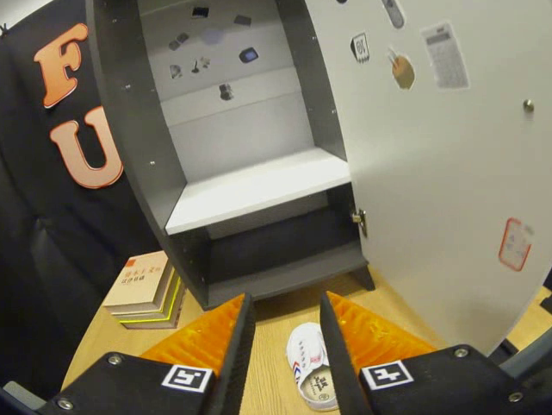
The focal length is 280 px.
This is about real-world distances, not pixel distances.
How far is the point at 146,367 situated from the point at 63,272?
122.0 cm

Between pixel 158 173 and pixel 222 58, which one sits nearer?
pixel 158 173

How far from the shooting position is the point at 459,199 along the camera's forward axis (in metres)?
0.234

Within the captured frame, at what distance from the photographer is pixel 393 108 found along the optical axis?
0.280 m

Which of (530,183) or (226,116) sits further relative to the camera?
(226,116)

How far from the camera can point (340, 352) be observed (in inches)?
3.63

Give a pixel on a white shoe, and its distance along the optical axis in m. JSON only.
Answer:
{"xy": [309, 367], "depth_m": 0.397}

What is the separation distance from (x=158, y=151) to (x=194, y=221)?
196 millimetres

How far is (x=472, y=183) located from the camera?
20.9 centimetres

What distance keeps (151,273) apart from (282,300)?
35.5cm

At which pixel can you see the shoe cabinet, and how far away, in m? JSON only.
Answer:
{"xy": [133, 117], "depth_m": 0.423}

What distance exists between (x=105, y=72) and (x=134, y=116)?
0.117m

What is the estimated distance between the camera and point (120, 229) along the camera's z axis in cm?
99.8

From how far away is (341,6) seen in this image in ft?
0.871

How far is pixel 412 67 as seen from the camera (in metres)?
0.219

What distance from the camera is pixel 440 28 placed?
0.516 feet

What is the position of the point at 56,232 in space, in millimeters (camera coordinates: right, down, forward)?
(-934, 153, 932)

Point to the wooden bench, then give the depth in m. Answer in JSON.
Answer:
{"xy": [267, 384], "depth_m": 0.429}

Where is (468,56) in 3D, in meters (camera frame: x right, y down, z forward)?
(0.149, -0.129, 0.150)
